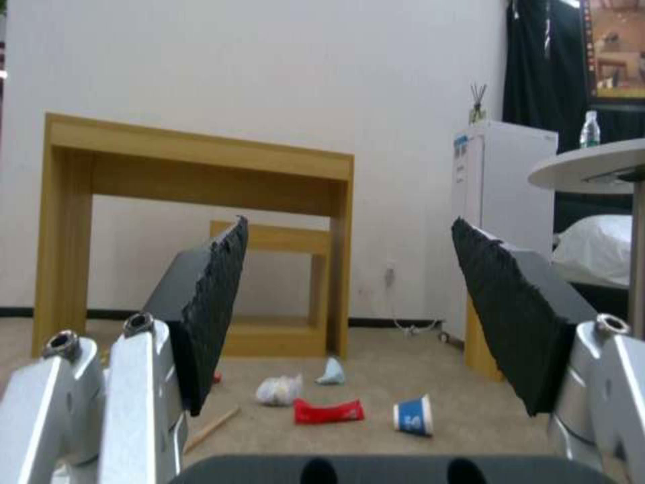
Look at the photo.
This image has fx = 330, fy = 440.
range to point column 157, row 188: 1.73 m
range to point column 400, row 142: 2.35 m
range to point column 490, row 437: 1.01 m
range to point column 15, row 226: 1.83 m
